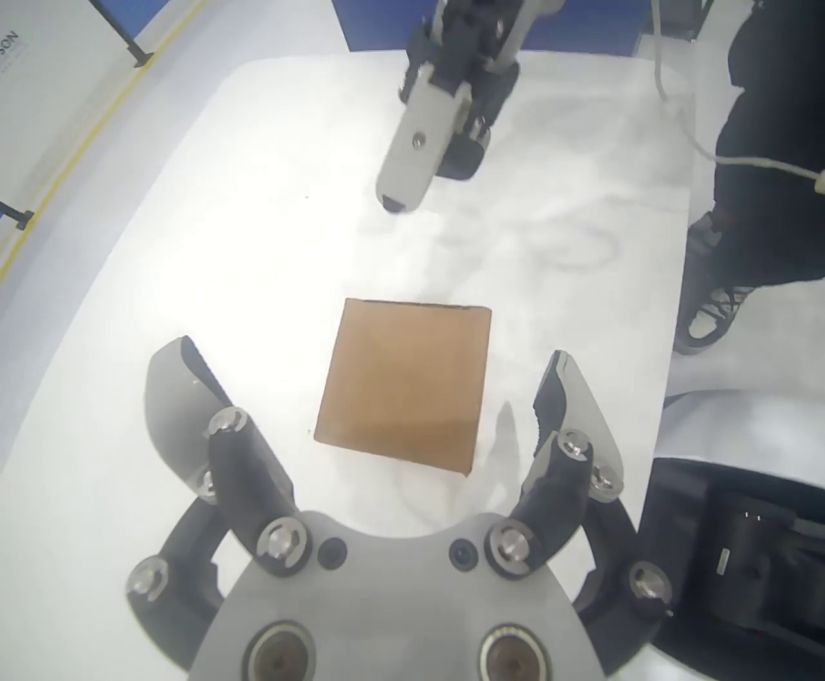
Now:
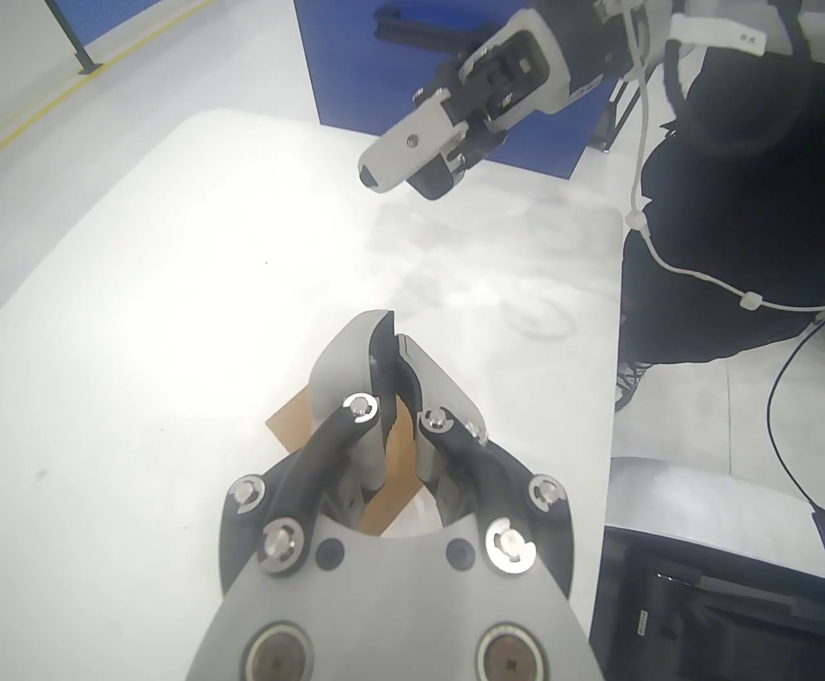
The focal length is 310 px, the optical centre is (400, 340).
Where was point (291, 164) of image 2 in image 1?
[322, 98]
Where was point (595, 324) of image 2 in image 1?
[661, 216]
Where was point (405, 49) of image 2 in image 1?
out of view
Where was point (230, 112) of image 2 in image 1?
[263, 61]
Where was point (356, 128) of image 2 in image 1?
[383, 46]
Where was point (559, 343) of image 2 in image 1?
[614, 240]
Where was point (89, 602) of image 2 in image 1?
[190, 489]
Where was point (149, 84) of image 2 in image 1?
[197, 62]
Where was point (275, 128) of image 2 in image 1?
[305, 66]
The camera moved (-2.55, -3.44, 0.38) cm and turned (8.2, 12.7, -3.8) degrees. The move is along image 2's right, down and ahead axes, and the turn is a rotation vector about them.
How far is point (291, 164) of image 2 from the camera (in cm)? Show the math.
Same point in image 1: (322, 98)
Lens distortion: too large to triangulate
Depth ≈ 37.5 cm
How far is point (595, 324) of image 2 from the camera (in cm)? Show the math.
Same point in image 1: (661, 216)
Lens distortion: too large to triangulate
Depth ≈ 27.8 cm
